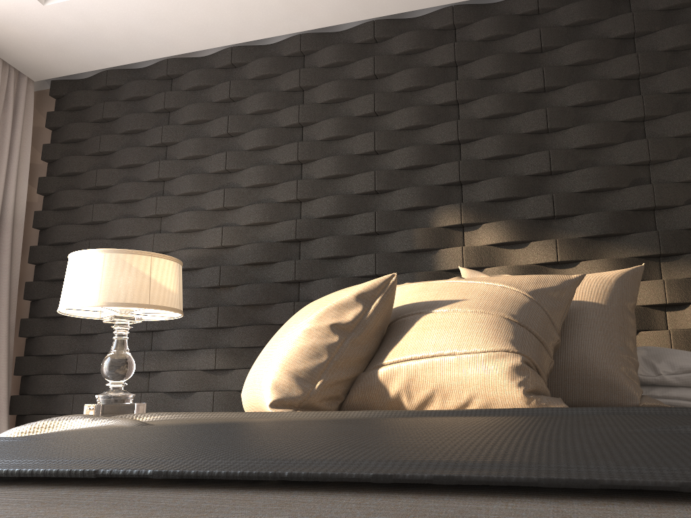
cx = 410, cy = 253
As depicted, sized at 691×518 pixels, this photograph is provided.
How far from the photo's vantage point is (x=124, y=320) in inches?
93.6

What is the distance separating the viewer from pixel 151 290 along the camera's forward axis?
90.9 inches

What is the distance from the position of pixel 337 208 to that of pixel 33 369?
6.04ft

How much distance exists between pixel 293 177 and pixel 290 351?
1585 millimetres

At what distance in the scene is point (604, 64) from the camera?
2.63 metres

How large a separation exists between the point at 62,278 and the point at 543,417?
2972mm

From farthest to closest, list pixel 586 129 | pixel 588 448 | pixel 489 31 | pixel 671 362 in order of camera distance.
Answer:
pixel 489 31
pixel 586 129
pixel 671 362
pixel 588 448

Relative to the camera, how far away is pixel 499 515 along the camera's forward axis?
0.50 metres

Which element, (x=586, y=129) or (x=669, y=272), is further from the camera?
(x=586, y=129)

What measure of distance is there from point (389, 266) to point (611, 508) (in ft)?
7.20

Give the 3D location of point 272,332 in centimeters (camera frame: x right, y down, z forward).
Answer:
(-65, 37, 277)

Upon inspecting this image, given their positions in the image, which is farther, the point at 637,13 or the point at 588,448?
the point at 637,13

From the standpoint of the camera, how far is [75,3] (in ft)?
9.21

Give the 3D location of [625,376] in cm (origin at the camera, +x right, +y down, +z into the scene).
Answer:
(60, 34, 165)

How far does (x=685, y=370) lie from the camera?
6.09 feet

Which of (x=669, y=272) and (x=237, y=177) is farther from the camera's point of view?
(x=237, y=177)

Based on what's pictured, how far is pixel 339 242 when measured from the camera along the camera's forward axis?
2.75 m

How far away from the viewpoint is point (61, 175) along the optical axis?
3.32 metres

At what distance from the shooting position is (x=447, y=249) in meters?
2.62

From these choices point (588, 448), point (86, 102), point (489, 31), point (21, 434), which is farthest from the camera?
point (86, 102)

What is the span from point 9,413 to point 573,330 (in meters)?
2.93

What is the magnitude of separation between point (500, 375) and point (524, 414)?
0.97 feet

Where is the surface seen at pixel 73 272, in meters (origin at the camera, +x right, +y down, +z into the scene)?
(-1.30, 0.07, 2.28)
